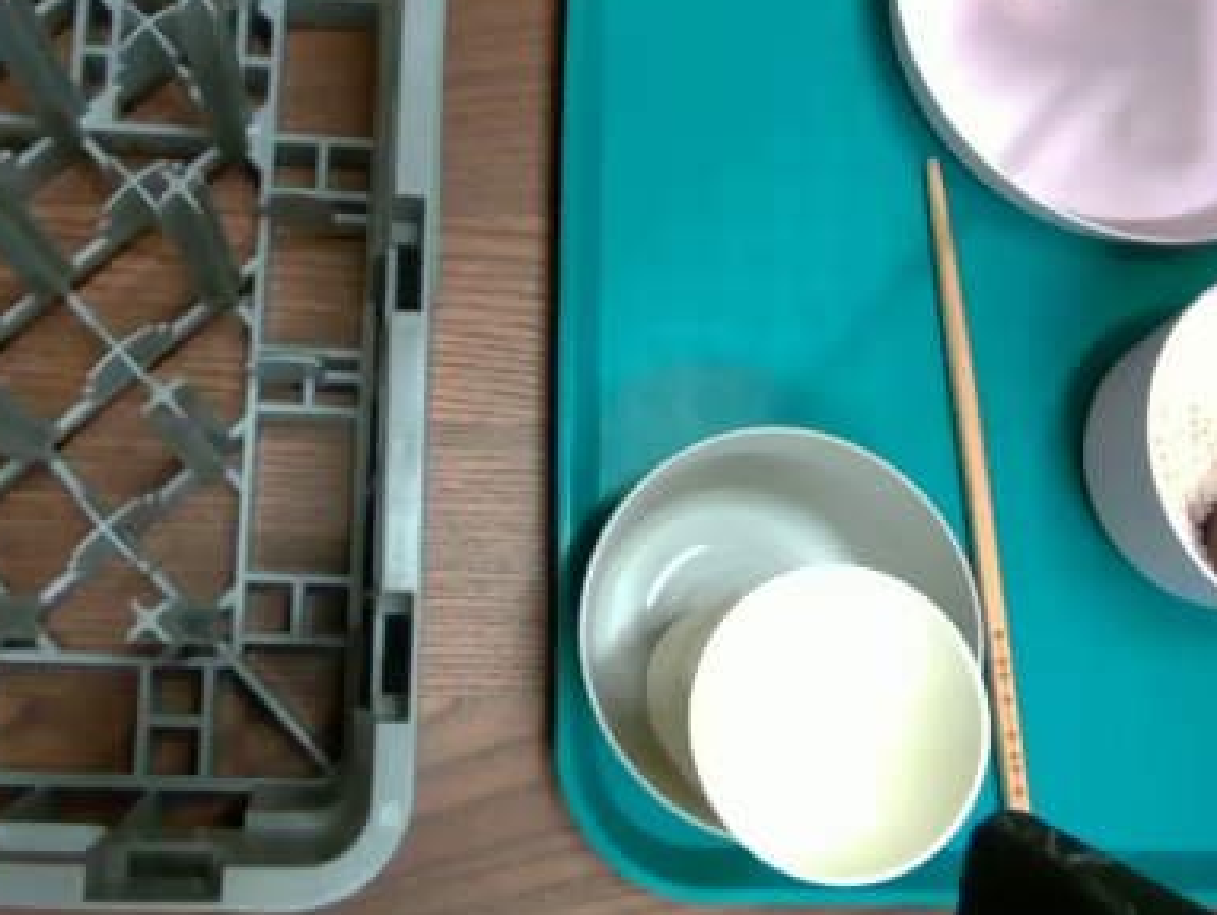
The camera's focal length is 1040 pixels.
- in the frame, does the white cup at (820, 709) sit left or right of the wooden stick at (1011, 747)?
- Left.
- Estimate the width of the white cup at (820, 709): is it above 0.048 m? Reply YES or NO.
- YES.
